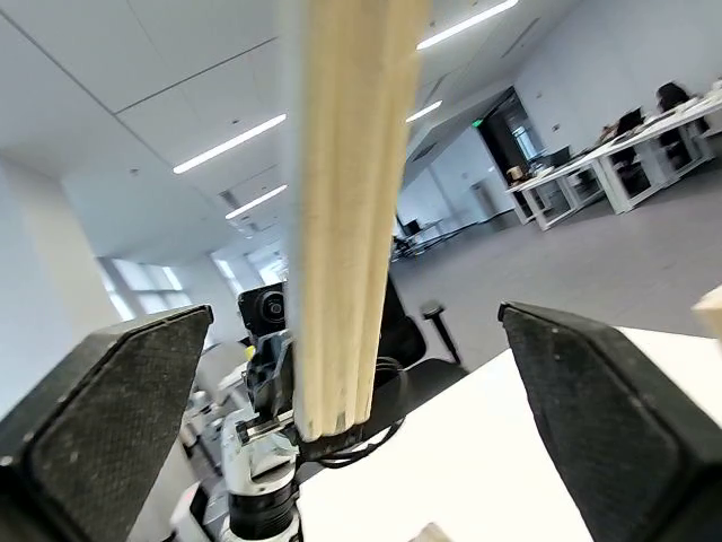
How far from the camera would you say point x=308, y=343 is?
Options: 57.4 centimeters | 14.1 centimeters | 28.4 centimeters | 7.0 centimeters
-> 14.1 centimeters
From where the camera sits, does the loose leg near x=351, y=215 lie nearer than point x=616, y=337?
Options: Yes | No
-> No
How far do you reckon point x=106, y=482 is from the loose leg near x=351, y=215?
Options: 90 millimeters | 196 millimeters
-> 90 millimeters
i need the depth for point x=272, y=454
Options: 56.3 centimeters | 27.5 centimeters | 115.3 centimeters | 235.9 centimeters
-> 27.5 centimeters
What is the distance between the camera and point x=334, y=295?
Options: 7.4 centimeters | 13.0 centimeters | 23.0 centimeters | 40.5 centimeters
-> 13.0 centimeters
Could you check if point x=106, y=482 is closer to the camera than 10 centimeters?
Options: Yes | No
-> Yes
